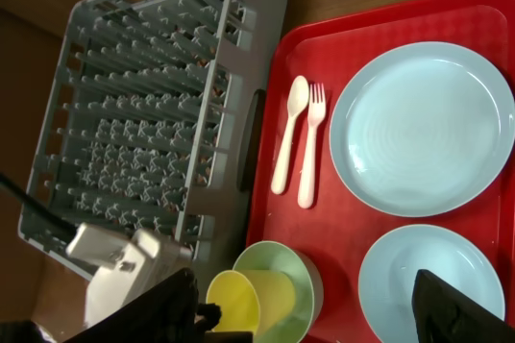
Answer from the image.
Q1. How far are the gripper fingertips from the small yellow cup in inches? No need to be exact.
A1. around 9 inches

Q2. how much to nudge the hand left or right for the plate seen at (424, 132)
(Unit: inches) No need to be exact.
A2. right: 5 inches

Q3. Would the gripper still be short of the plate seen at (424, 132) after advancing 5 inches in the direction it points? Reply YES or NO.
A3. YES

